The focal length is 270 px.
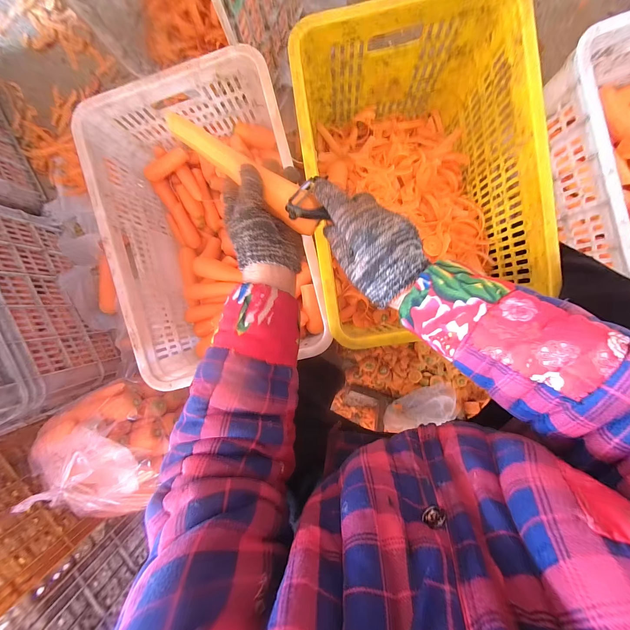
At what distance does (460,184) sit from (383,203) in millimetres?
225

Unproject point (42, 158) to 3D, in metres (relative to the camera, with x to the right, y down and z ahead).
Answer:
(-0.803, -0.462, 0.783)

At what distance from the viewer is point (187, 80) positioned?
0.467 m

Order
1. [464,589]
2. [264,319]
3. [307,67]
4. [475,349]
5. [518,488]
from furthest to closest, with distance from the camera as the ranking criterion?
[307,67] → [264,319] → [475,349] → [518,488] → [464,589]

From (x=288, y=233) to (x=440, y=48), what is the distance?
0.512 metres

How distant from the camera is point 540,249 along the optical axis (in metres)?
0.418

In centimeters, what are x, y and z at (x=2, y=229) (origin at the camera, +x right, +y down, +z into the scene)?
(-75.1, -20.5, 63.8)

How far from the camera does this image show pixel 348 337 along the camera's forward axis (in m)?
0.445

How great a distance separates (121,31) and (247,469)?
1.029 meters

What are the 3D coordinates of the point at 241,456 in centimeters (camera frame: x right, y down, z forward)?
(-6.5, 12.5, 23.5)

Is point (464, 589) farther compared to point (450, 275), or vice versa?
point (450, 275)

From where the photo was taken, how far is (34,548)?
0.464 meters

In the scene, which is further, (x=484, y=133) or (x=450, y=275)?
(x=484, y=133)

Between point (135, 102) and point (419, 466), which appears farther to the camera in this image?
point (135, 102)

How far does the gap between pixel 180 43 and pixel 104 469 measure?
100.6 centimetres

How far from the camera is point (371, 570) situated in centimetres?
14.3

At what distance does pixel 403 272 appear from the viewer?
0.809 feet

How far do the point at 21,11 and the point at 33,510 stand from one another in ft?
4.300

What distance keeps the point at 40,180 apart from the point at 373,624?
4.044ft

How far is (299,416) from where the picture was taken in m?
0.520

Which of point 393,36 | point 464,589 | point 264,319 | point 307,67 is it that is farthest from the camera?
point 393,36

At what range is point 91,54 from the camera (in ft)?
2.481

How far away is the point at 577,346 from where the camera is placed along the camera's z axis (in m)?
0.187
